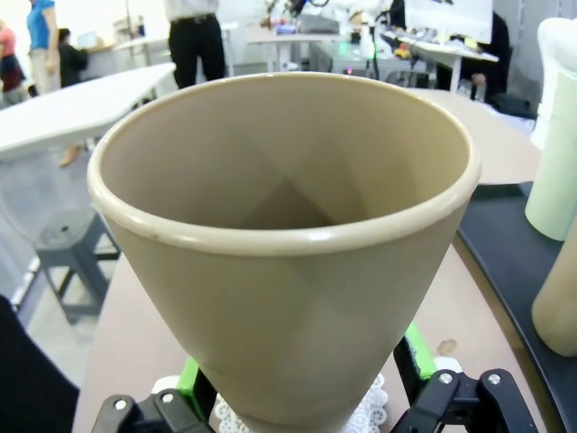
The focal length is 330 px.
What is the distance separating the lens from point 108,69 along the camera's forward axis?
310.5 cm

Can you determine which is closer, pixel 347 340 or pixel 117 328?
pixel 347 340

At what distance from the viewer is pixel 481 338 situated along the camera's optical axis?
18.7 cm

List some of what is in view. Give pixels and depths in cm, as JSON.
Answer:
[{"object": "white scalloped coaster", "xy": [375, 410], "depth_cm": 15.8}]

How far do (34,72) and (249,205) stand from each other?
10.318 feet

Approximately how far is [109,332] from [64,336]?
123.5cm

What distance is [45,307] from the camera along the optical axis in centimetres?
117.7

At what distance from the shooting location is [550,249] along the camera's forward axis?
0.243 m

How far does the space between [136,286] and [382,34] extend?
233.0 cm

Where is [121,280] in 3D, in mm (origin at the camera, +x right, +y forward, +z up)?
(-136, 242, -47)

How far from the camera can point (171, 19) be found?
1.704m

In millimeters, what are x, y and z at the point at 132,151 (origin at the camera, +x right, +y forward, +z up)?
(-39, 76, 18)

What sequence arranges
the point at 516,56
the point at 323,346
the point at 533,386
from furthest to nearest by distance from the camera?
the point at 516,56 → the point at 533,386 → the point at 323,346

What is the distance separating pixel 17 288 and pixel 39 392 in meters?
1.471

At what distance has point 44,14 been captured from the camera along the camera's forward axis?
5.764ft

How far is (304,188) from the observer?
4.56 inches

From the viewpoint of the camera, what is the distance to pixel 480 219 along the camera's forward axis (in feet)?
0.930

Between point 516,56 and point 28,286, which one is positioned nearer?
point 28,286
